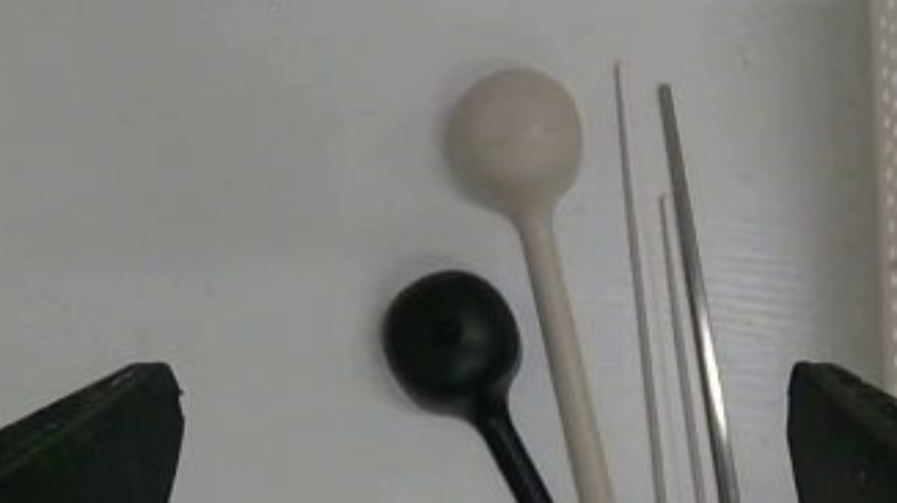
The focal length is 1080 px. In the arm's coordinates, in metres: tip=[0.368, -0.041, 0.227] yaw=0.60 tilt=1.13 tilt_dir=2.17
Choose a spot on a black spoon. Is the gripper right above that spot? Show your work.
Black spoon: pixel (449, 336)
Spot straight below the gripper: (497, 470)
Offset right in the image ≈ -0.015 m
Offset up in the image ≈ 0.042 m
Image right, in the arm's axes = (cos(yaw), sin(yaw)) = (cos(0.60), sin(0.60)) = (0.825, 0.565)
Image up, in the arm's axes = (-sin(yaw), cos(yaw)) = (-0.565, 0.825)
Move = offset right × image right + offset up × image up = -0.015 × (0.825, 0.565) + 0.042 × (-0.565, 0.825) = (-0.036, 0.026) m
Target = tip + move = (0.368, -0.041) + (-0.036, 0.026) = (0.332, -0.015) m
Distance to move = √((-0.036)² + 0.026²) = 0.044 m
Lined up (within 0.02 m)? 0.044 ≥ 0.02, so no
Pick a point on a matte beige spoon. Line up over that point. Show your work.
Matte beige spoon: pixel (513, 125)
Spot straight below the gripper: (497, 470)
Offset right in the image ≈ 0.005 m
Offset up in the image ≈ 0.112 m
Image right, in the arm's axes = (cos(yaw), sin(yaw)) = (cos(0.60), sin(0.60)) = (0.825, 0.565)
Image up, in the arm's axes = (-sin(yaw), cos(yaw)) = (-0.565, 0.825)
Move = offset right × image right + offset up × image up = 0.005 × (0.825, 0.565) + 0.112 × (-0.565, 0.825) = (-0.059, 0.095) m
Target = tip + move = (0.368, -0.041) + (-0.059, 0.095) = (0.309, 0.054) m
Distance to move = √((-0.059)² + 0.095²) = 0.112 m
Already lined up (within 0.02 m)? 0.112 ≥ 0.02, so no
